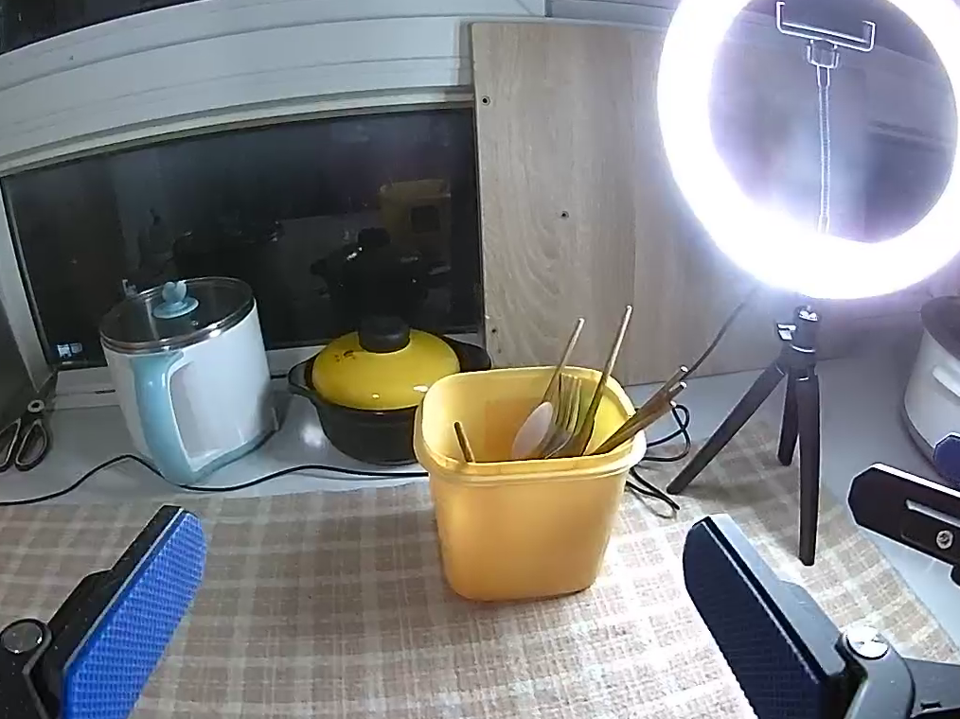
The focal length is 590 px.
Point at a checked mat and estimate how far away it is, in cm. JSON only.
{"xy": [400, 662], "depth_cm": 36.0}
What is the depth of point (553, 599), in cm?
40.6
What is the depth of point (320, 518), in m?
0.49
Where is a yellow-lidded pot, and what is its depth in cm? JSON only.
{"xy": [385, 378], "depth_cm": 53.1}
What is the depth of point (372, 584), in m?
0.43
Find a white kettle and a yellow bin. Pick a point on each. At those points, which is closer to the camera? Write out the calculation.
White kettle: pixel (191, 378), depth ≈ 50.2 cm
Yellow bin: pixel (529, 492), depth ≈ 34.2 cm
Comparison: 34.2 < 50.2
Closer to the camera: yellow bin
